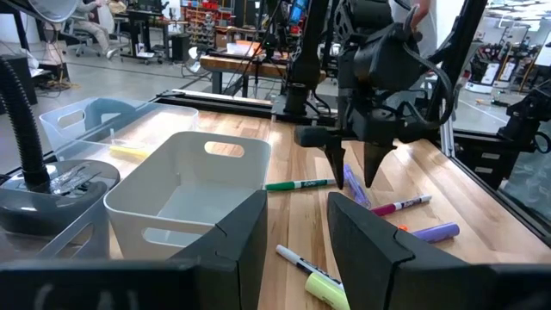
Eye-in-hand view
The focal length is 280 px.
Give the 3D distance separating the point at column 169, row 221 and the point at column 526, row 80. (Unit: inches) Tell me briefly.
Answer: About 214.0 inches apart.
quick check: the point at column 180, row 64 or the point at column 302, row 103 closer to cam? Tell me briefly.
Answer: The point at column 302, row 103 is closest.
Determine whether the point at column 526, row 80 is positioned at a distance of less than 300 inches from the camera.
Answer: yes
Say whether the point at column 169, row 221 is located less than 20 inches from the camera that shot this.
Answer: yes
